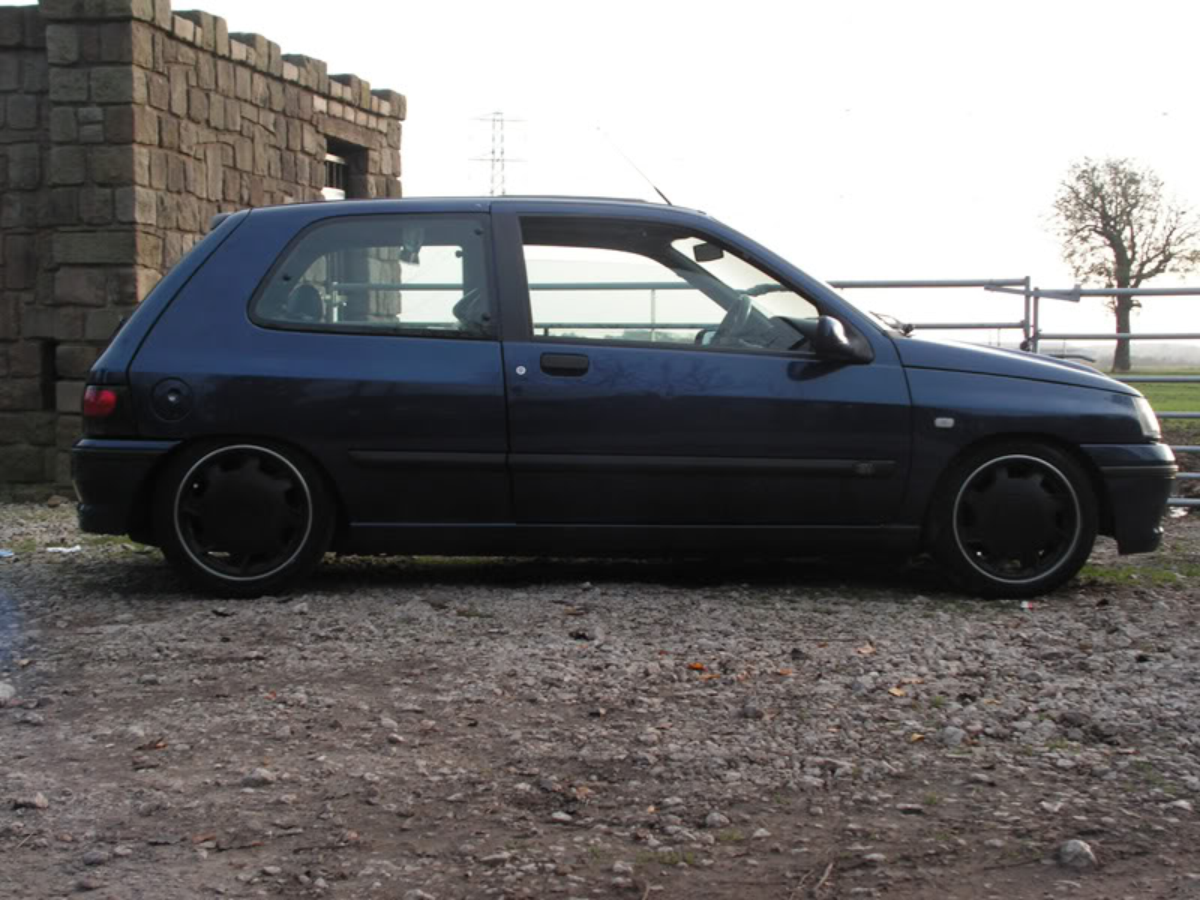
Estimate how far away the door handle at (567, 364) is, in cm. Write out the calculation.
Endpoints: (539, 364), (589, 365)
True size ≈ 15.6 cm
Apparent size = √((589 - 539)² + (365 - 364)²) = 50 px
Focal length ≈ 1770 px
Distance from the camera = focal length × true size / apparent size = 1770 × 15.6 / 50 = 552.2 cm
